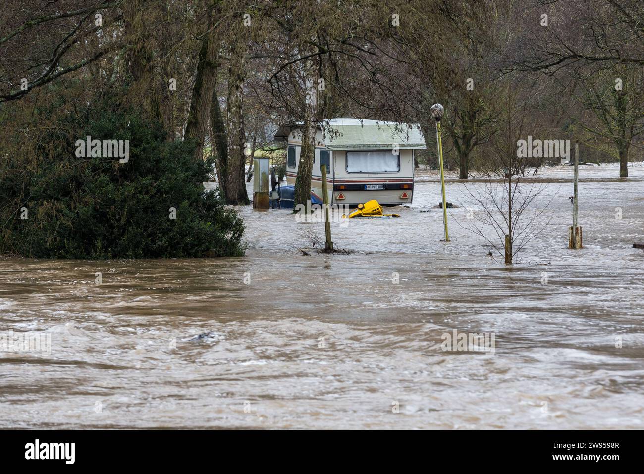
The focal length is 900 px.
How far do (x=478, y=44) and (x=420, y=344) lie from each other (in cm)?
968

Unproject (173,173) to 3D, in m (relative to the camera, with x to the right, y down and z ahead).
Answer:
(-2.63, -1.13, 16.06)

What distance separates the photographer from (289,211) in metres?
32.5

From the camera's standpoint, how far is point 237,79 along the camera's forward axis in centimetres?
1641

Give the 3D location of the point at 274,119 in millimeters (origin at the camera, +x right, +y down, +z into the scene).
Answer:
(-1461, -3581, 27656)

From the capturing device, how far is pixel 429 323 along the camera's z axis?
9.02 m

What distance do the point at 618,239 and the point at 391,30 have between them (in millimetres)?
7866

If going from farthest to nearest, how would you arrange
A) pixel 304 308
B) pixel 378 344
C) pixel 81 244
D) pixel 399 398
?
pixel 81 244, pixel 304 308, pixel 378 344, pixel 399 398

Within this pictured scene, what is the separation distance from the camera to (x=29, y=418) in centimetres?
579

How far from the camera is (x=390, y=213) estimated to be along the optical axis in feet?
98.6

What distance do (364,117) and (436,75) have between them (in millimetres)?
15956

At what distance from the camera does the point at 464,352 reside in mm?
7645

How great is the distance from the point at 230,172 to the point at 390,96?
690 inches

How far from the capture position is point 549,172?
203 feet

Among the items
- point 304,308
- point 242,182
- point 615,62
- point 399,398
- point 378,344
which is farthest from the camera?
point 242,182

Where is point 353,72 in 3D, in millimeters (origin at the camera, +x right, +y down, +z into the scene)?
(689, -3596, 19812)

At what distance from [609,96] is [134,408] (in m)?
42.9

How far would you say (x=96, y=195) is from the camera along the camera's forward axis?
49.9 ft

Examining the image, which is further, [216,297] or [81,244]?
[81,244]

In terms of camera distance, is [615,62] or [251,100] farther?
[251,100]

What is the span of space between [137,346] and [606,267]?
912 centimetres

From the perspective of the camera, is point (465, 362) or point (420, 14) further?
point (420, 14)

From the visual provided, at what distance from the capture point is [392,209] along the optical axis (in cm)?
3175
